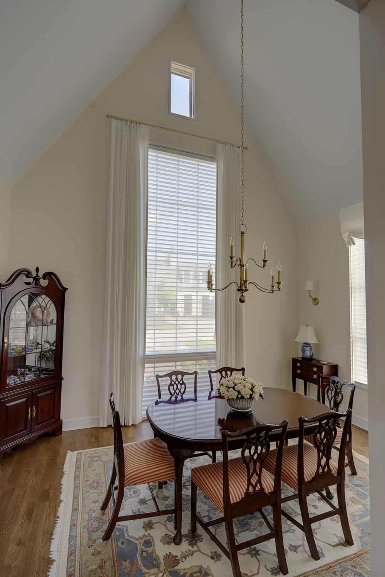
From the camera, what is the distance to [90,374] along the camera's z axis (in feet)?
13.2

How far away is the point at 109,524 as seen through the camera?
2.06m

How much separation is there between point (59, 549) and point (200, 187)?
4385mm

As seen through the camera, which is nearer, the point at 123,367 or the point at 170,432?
the point at 170,432

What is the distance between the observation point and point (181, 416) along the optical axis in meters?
2.48

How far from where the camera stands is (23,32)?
2188 millimetres

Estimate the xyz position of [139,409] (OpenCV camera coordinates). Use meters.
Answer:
(-0.70, 1.63, 4.13)

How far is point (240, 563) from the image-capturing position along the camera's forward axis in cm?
190

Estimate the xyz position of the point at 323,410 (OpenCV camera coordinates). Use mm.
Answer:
(1086, 1006, 2547)

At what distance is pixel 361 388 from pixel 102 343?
11.5ft

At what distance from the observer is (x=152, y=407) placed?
271 cm

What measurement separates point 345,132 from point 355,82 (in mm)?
587

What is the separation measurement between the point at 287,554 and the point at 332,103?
4349mm

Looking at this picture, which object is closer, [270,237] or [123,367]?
[123,367]

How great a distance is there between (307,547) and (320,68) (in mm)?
4472

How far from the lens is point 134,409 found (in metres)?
4.08

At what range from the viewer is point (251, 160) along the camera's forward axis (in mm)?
5117

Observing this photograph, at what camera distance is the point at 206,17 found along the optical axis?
427 cm

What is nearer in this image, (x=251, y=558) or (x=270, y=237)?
(x=251, y=558)

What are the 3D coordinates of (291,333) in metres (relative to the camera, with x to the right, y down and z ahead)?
(1.70, 0.78, 5.31)

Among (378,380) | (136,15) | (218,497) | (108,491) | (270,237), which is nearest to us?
(378,380)

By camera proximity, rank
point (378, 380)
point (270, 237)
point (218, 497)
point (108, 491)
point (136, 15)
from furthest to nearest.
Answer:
point (270, 237)
point (136, 15)
point (108, 491)
point (218, 497)
point (378, 380)

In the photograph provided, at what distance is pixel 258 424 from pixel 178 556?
0.95m
